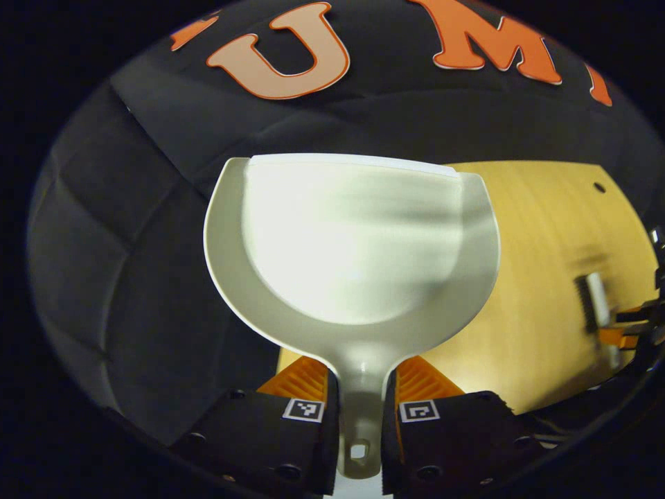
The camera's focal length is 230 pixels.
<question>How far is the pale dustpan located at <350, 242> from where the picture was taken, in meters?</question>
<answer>0.16 meters.</answer>
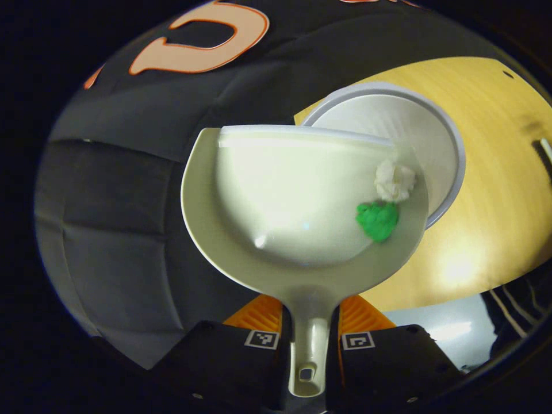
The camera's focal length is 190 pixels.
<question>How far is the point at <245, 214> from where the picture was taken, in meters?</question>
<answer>0.17 meters.</answer>
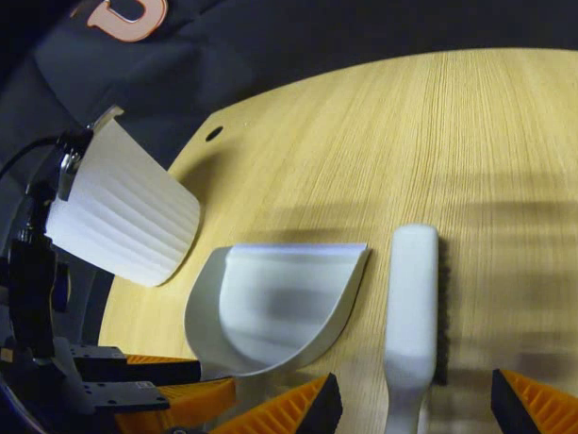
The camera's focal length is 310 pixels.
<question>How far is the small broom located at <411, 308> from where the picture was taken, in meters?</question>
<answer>0.17 meters.</answer>
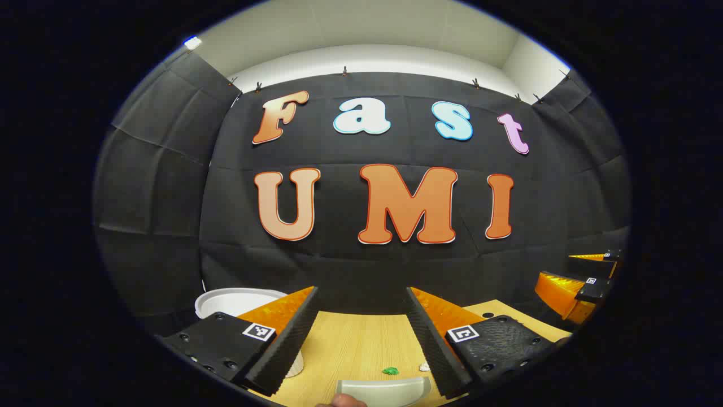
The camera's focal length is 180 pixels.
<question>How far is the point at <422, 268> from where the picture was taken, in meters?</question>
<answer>0.60 meters.</answer>
